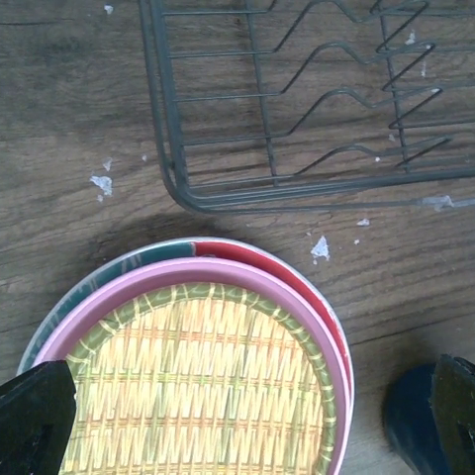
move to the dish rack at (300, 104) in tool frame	Right 1.5 inches, up 1.6 inches and forward 9.6 inches.
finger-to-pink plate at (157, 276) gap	5.7 inches.
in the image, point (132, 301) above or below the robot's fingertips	Above.
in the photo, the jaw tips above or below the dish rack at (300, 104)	Below.
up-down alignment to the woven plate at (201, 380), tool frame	Down 4.3 inches.
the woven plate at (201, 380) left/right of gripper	Left.
